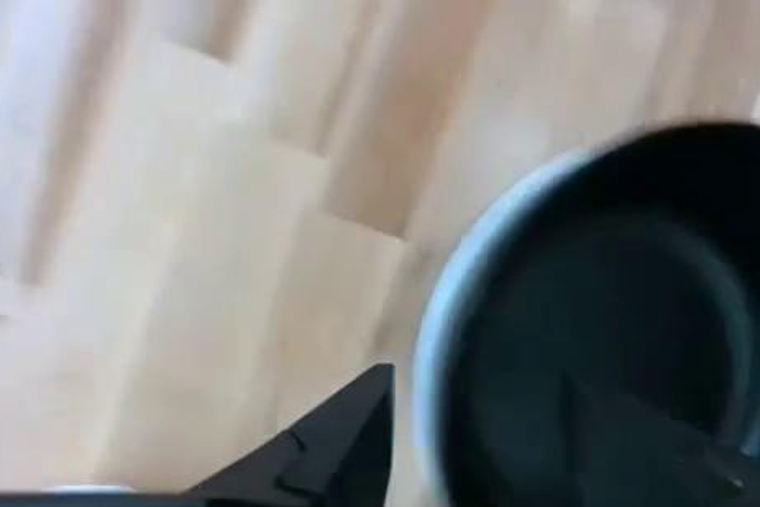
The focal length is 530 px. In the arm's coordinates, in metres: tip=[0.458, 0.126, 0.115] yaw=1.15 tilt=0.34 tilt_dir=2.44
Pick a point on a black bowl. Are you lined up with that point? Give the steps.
Black bowl: at (682, 312)
Spot straight below the gripper: (438, 339)
Error right in the image ≈ 0.105 m
Error up in the image ≈ 0.011 m
Image right, in the arm's axes = (cos(yaw), sin(yaw)) = (cos(1.15), sin(1.15)) = (0.408, 0.913)
Image up, in the arm's axes = (-sin(yaw), cos(yaw)) = (-0.913, 0.408)
Move = error right × image right + error up × image up = 0.105 × (0.408, 0.913) + 0.011 × (-0.913, 0.408) = (0.033, 0.100) m
Target = tip + move = (0.458, 0.126) + (0.033, 0.100) = (0.491, 0.226) m
Distance to move = √(0.033² + 0.100²) = 0.105 m
Lined up (within 0.02 m)? 0.105 ≥ 0.02, so no
